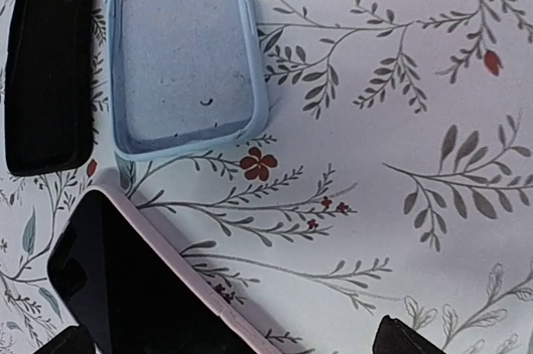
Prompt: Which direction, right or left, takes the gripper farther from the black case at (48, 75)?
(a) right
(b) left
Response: a

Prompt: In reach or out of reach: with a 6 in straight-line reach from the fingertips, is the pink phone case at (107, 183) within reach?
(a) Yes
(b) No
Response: a

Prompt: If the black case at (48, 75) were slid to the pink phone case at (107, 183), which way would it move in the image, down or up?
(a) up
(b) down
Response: b

